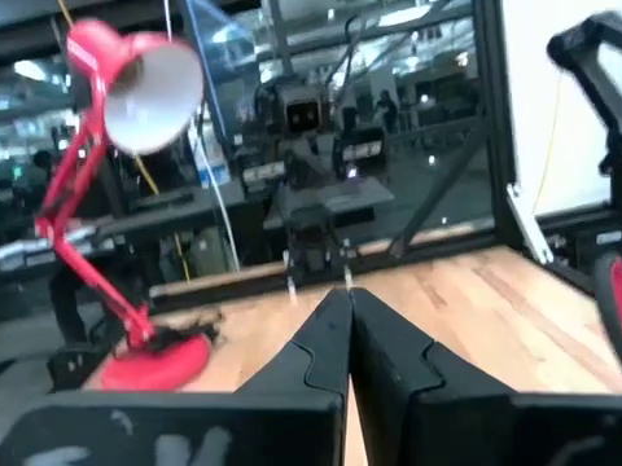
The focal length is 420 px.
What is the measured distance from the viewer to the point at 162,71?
0.464 meters

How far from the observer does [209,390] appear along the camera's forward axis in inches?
20.72

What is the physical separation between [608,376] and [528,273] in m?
0.269

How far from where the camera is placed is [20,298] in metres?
3.738

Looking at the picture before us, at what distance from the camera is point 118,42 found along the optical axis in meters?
0.424

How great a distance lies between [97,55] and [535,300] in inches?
23.92

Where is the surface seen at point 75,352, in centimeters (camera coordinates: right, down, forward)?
(-37.2, 19.0, 65.4)

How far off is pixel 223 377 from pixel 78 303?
2.877 meters

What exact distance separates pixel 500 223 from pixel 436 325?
0.316 metres

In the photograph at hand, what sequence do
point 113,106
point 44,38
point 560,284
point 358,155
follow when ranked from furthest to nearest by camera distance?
1. point 44,38
2. point 560,284
3. point 358,155
4. point 113,106

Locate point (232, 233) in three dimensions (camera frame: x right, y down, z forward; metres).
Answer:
(-0.210, 0.002, 1.124)

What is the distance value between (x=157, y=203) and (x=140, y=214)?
0.072 metres

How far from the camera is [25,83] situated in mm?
3127

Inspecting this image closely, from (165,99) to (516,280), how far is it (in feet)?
1.835

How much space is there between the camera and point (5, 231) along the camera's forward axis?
125.49 inches

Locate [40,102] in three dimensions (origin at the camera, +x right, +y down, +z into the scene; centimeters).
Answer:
(-207.2, -99.8, 318.1)

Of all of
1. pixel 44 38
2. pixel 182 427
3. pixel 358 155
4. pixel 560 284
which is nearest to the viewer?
pixel 182 427

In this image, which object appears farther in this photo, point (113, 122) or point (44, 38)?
point (44, 38)

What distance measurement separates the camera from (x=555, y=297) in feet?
1.883

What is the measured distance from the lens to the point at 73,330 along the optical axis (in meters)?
2.659

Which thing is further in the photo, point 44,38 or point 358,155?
point 44,38

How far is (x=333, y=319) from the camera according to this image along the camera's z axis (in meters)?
0.085

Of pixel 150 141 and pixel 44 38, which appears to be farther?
pixel 44 38
